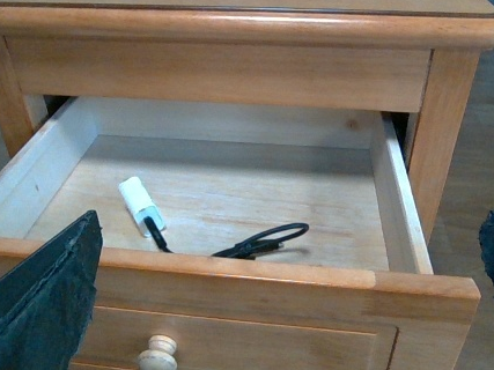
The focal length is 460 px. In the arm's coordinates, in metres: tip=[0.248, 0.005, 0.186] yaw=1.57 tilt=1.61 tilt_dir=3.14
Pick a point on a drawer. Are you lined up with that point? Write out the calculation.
Drawer: pixel (345, 309)
Spot straight below the gripper: (279, 361)
Gap right in the picture ≈ 0.045 m
Gap up in the picture ≈ 0.103 m
Picture right, in the arm's axes = (cos(yaw), sin(yaw)) = (cos(1.57), sin(1.57)) = (0.001, 1.000)
Picture up, in the arm's axes = (-sin(yaw), cos(yaw)) = (-1.000, 0.001)
Move = gap right * picture right + gap up * picture up = 0.045 * (0.001, 1.000) + 0.103 * (-1.000, 0.001) = (-0.103, 0.045) m
Goal = tip + move = (0.248, 0.005) + (-0.103, 0.045) = (0.145, 0.050) m
Length of the move = sqrt((-0.103)^2 + 0.045^2) = 0.112 m
Lined up (within 0.02 m)? 0.112 >= 0.02, so no
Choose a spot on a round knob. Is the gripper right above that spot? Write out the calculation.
Round knob: pixel (157, 362)
Spot straight below the gripper: (279, 361)
Gap right in the picture ≈ -0.068 m
Gap up in the picture ≈ 0.101 m
Picture right, in the arm's axes = (cos(yaw), sin(yaw)) = (cos(1.57), sin(1.57)) = (0.001, 1.000)
Picture up, in the arm's axes = (-sin(yaw), cos(yaw)) = (-1.000, 0.001)
Move = gap right * picture right + gap up * picture up = -0.068 * (0.001, 1.000) + 0.101 * (-1.000, 0.001) = (-0.101, -0.068) m
Goal = tip + move = (0.248, 0.005) + (-0.101, -0.068) = (0.147, -0.063) m
Length of the move = sqrt((-0.101)^2 + (-0.068)^2) = 0.122 m
Lined up (within 0.02 m)? 0.122 >= 0.02, so no
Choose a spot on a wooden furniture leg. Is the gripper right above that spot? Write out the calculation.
Wooden furniture leg: pixel (435, 130)
Spot straight below the gripper: (279, 361)
Gap right in the picture ≈ 0.158 m
Gap up in the picture ≈ 0.283 m
Picture right, in the arm's axes = (cos(yaw), sin(yaw)) = (cos(1.57), sin(1.57)) = (0.001, 1.000)
Picture up, in the arm's axes = (-sin(yaw), cos(yaw)) = (-1.000, 0.001)
Move = gap right * picture right + gap up * picture up = 0.158 * (0.001, 1.000) + 0.283 * (-1.000, 0.001) = (-0.283, 0.158) m
Goal = tip + move = (0.248, 0.005) + (-0.283, 0.158) = (-0.035, 0.163) m
Length of the move = sqrt((-0.283)^2 + 0.158^2) = 0.324 m
Lined up (within 0.02 m)? 0.324 >= 0.02, so no
